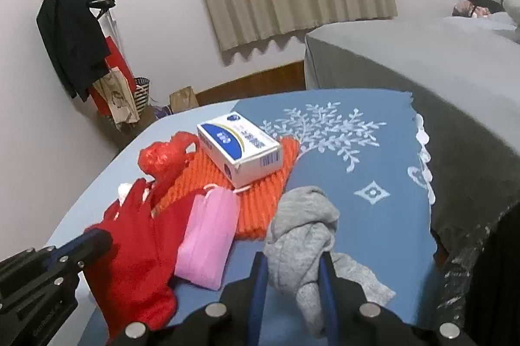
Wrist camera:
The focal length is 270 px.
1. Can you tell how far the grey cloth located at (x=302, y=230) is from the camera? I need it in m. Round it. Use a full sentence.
Looking through the camera, the grey cloth located at (x=302, y=230) is about 0.12m away.
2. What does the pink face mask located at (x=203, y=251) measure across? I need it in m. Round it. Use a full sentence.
In reality, the pink face mask located at (x=203, y=251) is 0.04m wide.
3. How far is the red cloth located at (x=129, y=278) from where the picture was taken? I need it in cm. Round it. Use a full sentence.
Measured from the camera, the red cloth located at (x=129, y=278) is 17cm away.
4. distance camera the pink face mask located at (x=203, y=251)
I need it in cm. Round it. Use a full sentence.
Seen from the camera, the pink face mask located at (x=203, y=251) lies at a depth of 20cm.
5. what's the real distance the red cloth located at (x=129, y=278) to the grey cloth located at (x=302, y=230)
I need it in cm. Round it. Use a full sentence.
The segment joining the red cloth located at (x=129, y=278) and the grey cloth located at (x=302, y=230) has a length of 15cm.
